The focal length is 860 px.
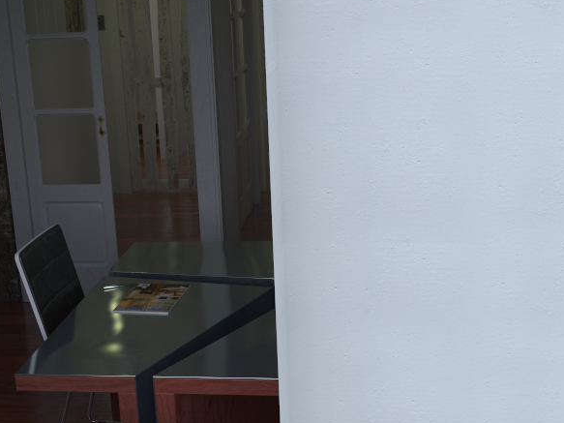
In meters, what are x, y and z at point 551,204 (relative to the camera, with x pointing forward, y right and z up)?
(1.88, 0.59, 0.01)

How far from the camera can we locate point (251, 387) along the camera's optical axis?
8.69ft

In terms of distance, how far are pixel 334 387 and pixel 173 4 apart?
8.02 m

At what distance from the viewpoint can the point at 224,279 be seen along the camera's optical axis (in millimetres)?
3577

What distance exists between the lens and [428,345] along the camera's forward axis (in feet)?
6.53

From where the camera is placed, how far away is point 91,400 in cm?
369

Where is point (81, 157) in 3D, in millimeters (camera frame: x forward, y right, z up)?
(4995, -1176, 318)

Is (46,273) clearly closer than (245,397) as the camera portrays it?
No

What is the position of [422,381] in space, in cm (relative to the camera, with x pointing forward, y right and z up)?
(202, 33, -40)

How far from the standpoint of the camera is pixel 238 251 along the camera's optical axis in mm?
3903

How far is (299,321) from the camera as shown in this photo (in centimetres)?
201

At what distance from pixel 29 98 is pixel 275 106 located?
346 centimetres

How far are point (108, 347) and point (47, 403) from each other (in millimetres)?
1236

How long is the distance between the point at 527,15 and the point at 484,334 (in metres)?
0.71

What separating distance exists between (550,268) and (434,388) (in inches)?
15.2

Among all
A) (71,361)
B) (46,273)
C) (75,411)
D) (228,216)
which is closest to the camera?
(71,361)

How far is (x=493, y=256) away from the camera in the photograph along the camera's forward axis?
6.30 ft

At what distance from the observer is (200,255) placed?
3867 millimetres

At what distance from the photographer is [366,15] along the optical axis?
5.95 ft

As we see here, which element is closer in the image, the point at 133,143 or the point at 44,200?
the point at 44,200

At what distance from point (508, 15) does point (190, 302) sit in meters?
1.87

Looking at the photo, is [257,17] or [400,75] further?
[257,17]

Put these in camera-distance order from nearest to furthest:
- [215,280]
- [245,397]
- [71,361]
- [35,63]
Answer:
1. [71,361]
2. [245,397]
3. [215,280]
4. [35,63]
